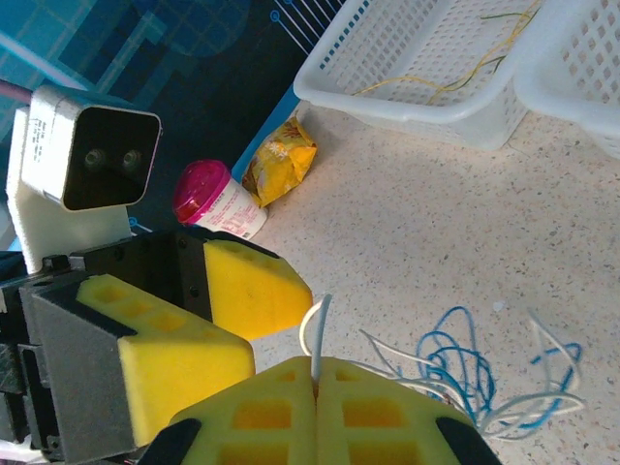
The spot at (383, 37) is forty-nine millimetres above the table.
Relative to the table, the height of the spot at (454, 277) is zero millimetres.
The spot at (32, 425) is two hundred fifty-five millimetres above the table.
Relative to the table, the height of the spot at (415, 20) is twenty-eight millimetres.
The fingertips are two hundred thirty-one millimetres off the table.
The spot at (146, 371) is two hundred fifty-two millimetres above the table.
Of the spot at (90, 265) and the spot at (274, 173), the spot at (90, 265) is higher.
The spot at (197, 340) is two hundred forty-two millimetres above the table.
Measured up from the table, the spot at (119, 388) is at two hundred fifty-five millimetres.
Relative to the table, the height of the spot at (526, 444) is zero millimetres.
